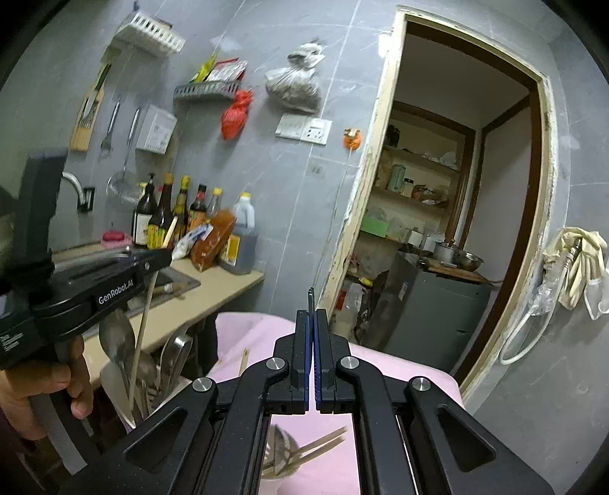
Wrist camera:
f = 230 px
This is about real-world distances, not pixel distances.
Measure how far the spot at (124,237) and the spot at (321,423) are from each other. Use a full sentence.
The distance of the spot at (124,237) from the spot at (321,423) is about 83.6 cm.
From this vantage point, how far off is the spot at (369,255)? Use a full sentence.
The distance from the camera to the spot at (369,255) is 201.9 cm.
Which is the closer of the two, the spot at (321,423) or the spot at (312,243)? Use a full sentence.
Between the spot at (321,423) and the spot at (312,243), the one more in the foreground is the spot at (321,423).
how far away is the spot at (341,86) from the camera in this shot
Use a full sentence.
The camera depth at the spot at (341,86) is 62.0 cm.
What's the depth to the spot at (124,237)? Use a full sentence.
Seen from the camera, the spot at (124,237) lies at a depth of 65.3 cm.
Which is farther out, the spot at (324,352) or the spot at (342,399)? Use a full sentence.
Between the spot at (342,399) and the spot at (324,352), the one that lies farther from the camera is the spot at (324,352).
